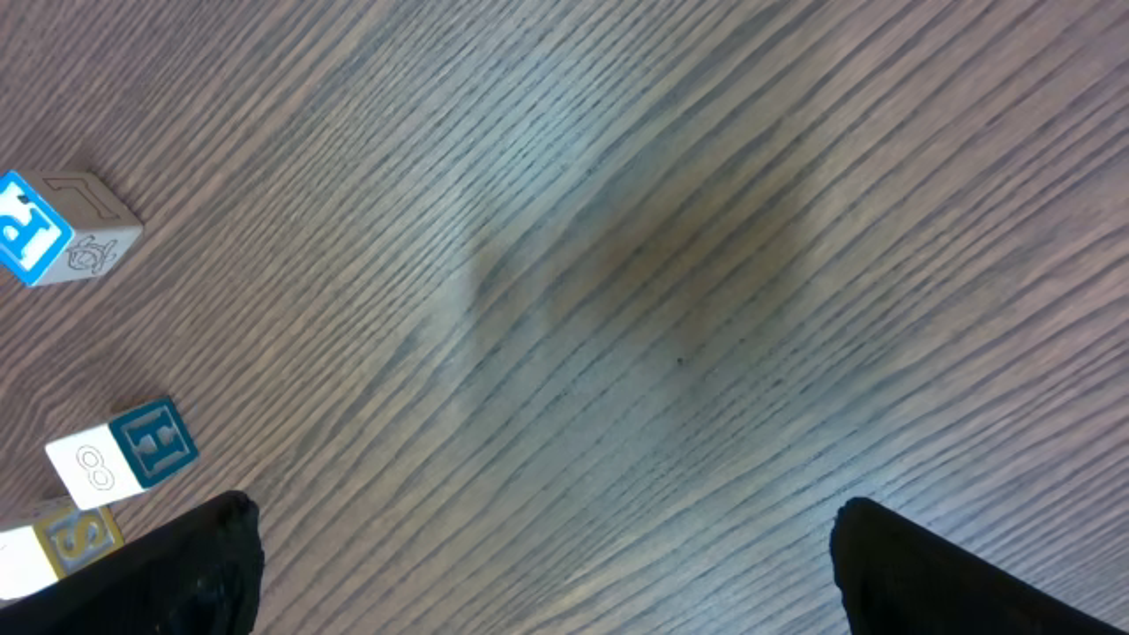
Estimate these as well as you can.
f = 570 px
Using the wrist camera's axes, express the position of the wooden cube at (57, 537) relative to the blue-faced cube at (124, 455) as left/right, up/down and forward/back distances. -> 42 millimeters left, 39 millimeters down and 19 millimeters forward
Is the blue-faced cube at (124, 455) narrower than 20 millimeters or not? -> No
